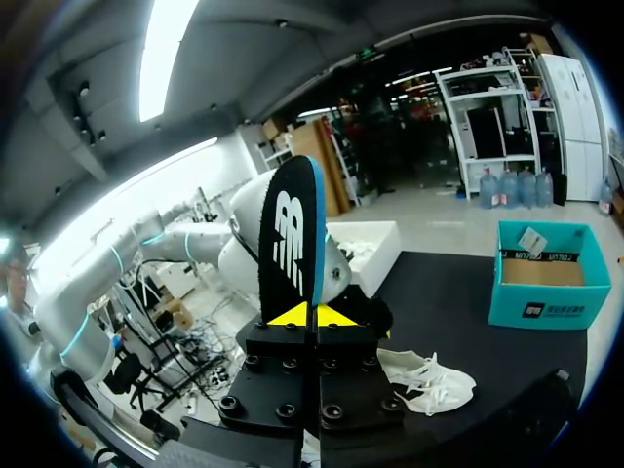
Work out how far the spot at pixel (x=236, y=316) is from the camera's viewpoint. Measure in m.
about 2.16 m
In this picture, how far from the camera is the shoe at (x=430, y=380), in m?
about 0.27 m
Does the spot at pixel (x=344, y=115) sit beyond the 1 m mark from the camera?
yes
Depth to the spot at pixel (x=272, y=149), please. Measure in m.
about 5.24 m
Looking at this photo, is the spot at pixel (x=315, y=74) farther from the camera than the spot at pixel (x=340, y=225)?
yes
From the spot at pixel (x=236, y=316), how far is the shoe at (x=430, y=380), in m?
about 2.32 m
Is it the spot at pixel (x=448, y=150) or the spot at pixel (x=341, y=94) that's farther from the camera?
the spot at pixel (x=341, y=94)
How far do you reckon the spot at pixel (x=340, y=225) is from the spot at pixel (x=448, y=150), in m?
about 2.89 m
